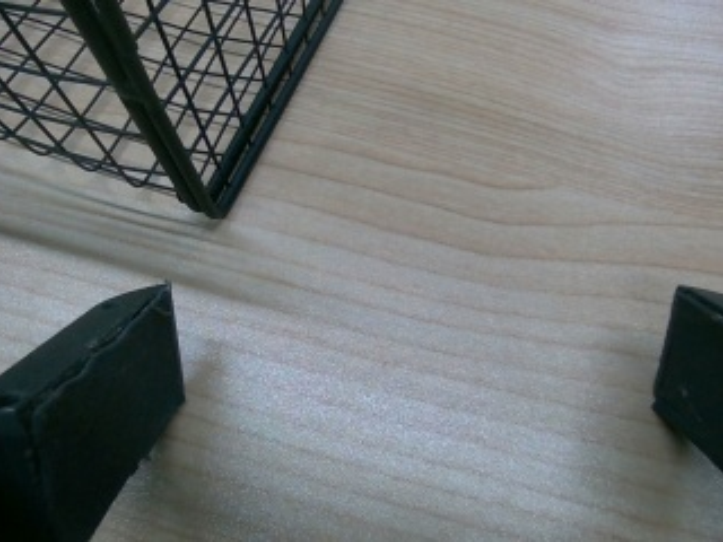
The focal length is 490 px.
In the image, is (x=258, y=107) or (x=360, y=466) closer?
(x=360, y=466)

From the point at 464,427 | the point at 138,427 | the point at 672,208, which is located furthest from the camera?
the point at 672,208

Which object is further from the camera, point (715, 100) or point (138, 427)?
point (715, 100)

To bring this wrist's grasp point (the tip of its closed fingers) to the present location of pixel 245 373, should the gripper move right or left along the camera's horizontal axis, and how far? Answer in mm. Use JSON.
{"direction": "left", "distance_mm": 35}

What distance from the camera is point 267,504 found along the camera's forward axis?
8.7cm

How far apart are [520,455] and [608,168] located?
0.073 meters

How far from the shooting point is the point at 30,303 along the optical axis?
4.18 inches

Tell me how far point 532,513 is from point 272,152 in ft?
0.318

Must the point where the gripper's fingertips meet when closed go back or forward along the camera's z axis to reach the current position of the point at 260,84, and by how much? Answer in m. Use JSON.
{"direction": "forward", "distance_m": 0.021}

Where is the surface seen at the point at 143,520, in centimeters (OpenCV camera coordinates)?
(-3.8, 4.4, 8.6)

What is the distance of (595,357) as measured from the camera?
3.81 inches

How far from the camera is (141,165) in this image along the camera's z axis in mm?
122

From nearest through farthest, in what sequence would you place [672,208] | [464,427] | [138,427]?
1. [138,427]
2. [464,427]
3. [672,208]

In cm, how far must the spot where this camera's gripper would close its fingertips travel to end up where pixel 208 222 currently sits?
5.0

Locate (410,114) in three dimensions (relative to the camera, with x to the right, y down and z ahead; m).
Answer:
(0.013, -0.041, 0.128)

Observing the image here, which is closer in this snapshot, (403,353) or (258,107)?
(403,353)

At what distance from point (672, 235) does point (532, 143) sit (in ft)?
0.128

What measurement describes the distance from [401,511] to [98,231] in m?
0.089

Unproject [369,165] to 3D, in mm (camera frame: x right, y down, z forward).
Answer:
(2, -26, 120)

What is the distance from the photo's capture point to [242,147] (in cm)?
12.2

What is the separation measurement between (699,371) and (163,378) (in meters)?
0.083

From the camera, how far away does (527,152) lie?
12.1 centimetres

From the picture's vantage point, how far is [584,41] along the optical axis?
5.44 inches

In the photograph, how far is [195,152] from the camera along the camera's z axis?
0.123 meters

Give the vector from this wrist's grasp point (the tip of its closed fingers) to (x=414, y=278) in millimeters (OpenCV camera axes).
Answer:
(0, -5, -6)

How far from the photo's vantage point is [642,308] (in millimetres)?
101
